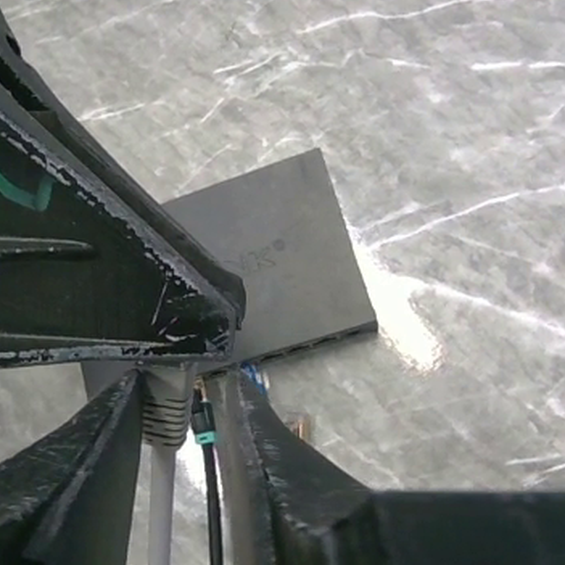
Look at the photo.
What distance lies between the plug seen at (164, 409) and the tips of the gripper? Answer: 7 millimeters
